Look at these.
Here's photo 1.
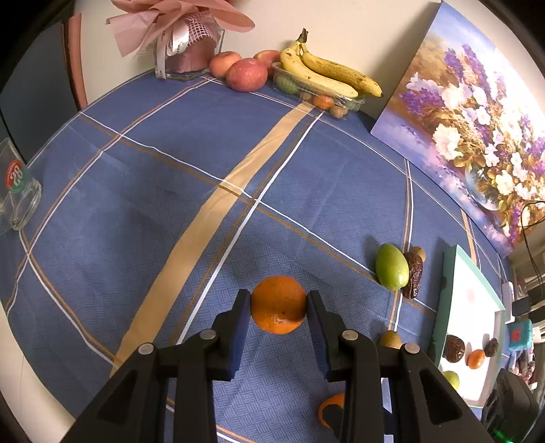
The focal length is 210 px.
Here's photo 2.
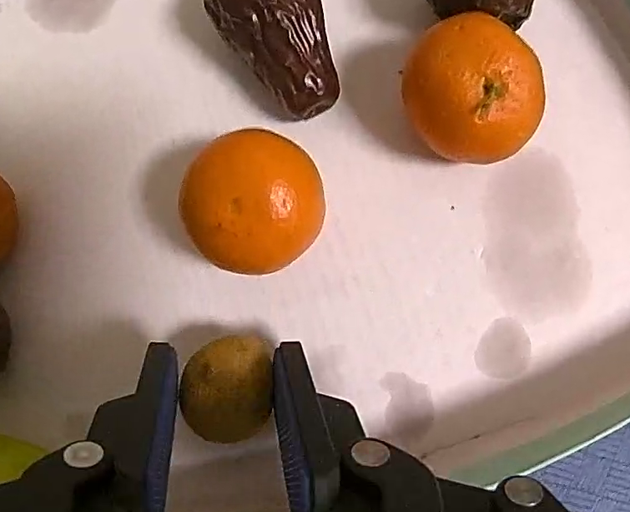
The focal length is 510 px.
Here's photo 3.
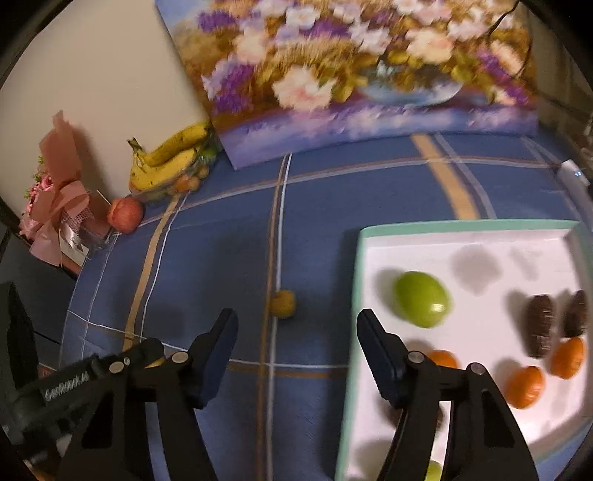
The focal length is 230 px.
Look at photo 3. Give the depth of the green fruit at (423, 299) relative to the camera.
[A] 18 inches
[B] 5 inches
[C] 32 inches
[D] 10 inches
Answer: B
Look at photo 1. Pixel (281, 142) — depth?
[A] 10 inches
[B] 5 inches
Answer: A
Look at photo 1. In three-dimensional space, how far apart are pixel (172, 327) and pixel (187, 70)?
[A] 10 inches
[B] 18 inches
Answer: B
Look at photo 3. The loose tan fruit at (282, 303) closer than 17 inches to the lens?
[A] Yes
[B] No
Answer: A
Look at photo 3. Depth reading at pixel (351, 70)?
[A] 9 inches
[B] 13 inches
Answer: A
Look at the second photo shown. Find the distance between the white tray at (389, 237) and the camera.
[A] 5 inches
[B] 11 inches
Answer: A
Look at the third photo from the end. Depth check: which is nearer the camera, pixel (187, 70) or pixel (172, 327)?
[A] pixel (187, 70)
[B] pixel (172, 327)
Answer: B
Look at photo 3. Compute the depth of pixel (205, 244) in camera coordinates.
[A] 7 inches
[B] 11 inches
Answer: B
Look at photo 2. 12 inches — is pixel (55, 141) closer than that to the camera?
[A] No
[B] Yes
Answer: B
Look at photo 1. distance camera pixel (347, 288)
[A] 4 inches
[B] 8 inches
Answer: B
